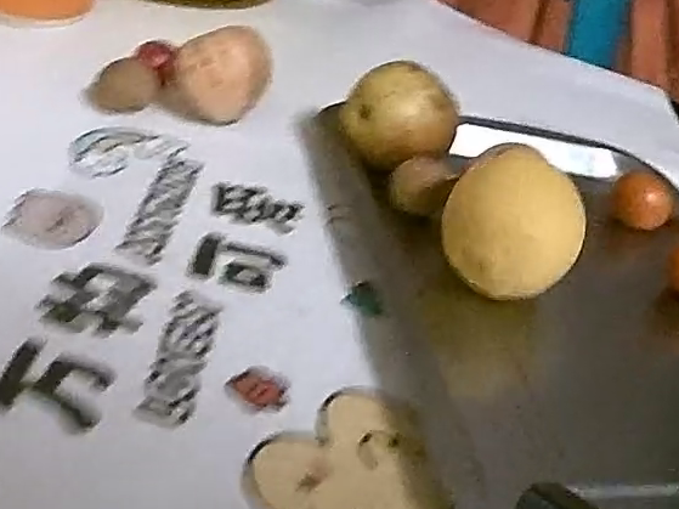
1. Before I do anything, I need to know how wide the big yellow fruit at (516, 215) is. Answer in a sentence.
The width across the big yellow fruit at (516, 215) works out to 55 millimetres.
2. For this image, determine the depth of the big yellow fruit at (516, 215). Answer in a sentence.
The distance between the camera and the big yellow fruit at (516, 215) comes out to 324 millimetres.
